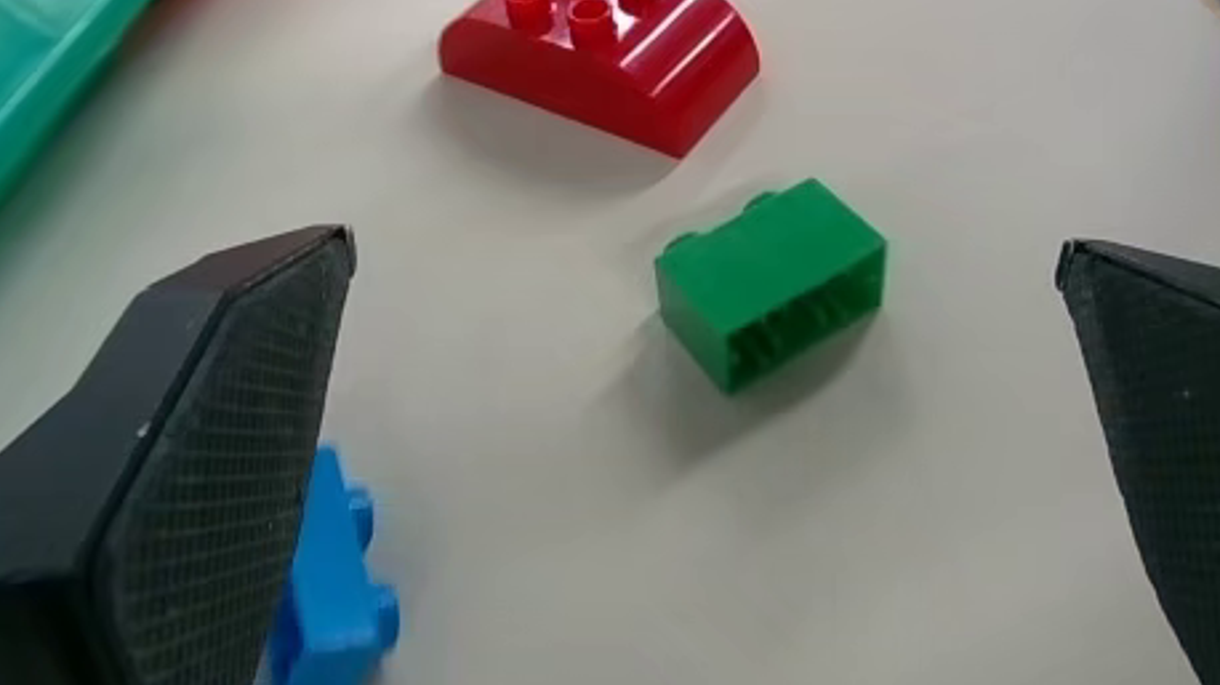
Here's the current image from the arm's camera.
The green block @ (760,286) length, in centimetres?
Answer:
3.5
